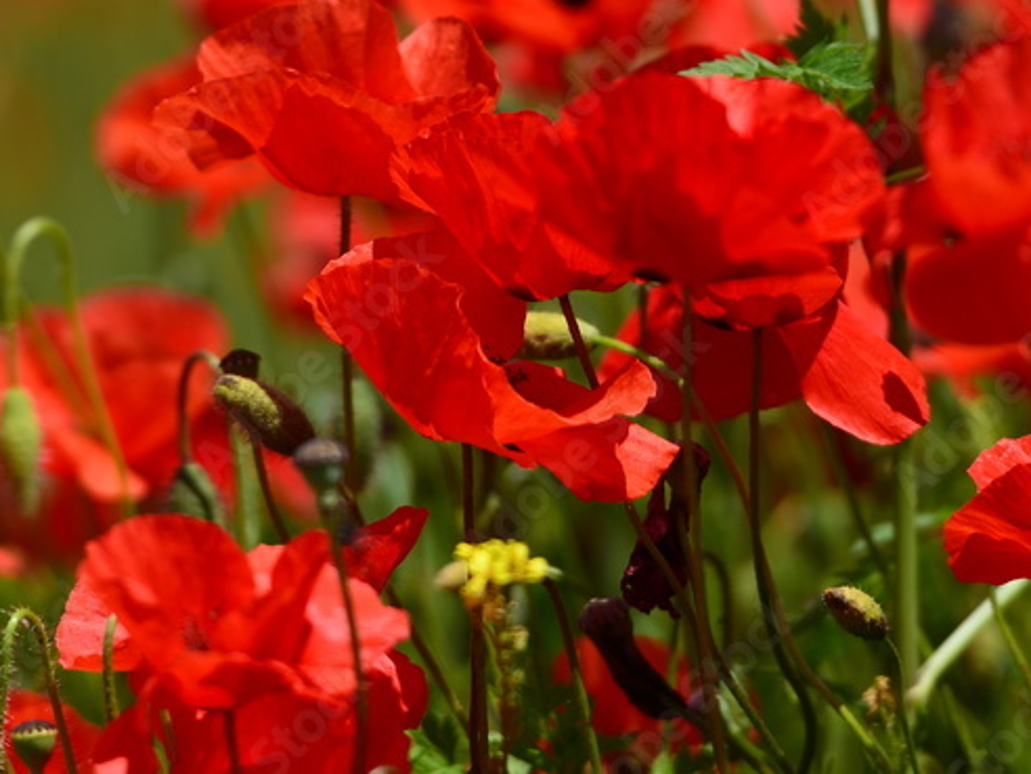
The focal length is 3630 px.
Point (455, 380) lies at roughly 50 cm from the camera.
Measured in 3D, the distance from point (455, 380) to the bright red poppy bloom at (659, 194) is 4 cm.
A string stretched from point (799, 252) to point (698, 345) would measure 5 cm.
